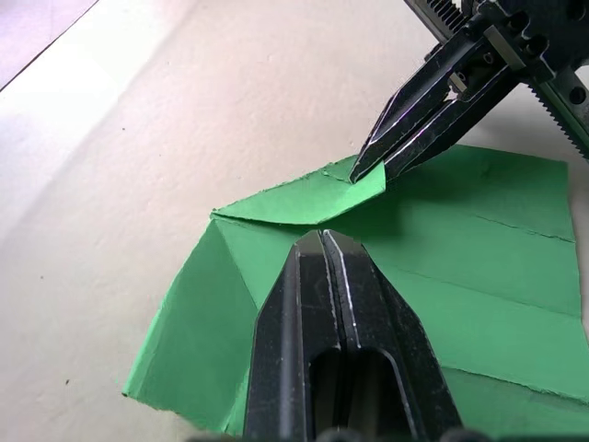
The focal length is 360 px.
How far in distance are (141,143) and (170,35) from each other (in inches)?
3.39

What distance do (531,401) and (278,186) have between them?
114mm

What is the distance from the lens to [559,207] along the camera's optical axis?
153mm

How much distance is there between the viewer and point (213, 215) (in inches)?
5.57

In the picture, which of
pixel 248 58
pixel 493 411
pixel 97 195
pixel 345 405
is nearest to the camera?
pixel 345 405

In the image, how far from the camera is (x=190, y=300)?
10.8 centimetres

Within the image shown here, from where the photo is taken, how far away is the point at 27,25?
21.6cm

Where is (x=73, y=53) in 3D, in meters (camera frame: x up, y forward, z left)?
(0.093, 0.201, 0.124)

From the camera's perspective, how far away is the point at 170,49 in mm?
204

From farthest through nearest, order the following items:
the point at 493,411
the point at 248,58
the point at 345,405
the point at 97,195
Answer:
the point at 248,58
the point at 97,195
the point at 493,411
the point at 345,405

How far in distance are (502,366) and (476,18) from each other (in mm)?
118

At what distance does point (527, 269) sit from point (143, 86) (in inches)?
7.68

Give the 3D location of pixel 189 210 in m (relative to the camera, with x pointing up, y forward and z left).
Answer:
(0.004, 0.146, 0.043)

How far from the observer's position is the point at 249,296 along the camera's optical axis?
118mm

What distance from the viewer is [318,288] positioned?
0.066 metres

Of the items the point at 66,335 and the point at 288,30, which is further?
the point at 288,30

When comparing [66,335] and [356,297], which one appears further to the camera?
[66,335]

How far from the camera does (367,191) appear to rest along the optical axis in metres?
0.137

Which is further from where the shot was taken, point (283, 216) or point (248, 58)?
point (248, 58)

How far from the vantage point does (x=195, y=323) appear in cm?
10.5

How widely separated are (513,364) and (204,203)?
124 mm

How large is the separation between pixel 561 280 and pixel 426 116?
8.1 cm

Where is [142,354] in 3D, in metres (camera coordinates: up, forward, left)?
(-0.036, 0.097, 0.041)
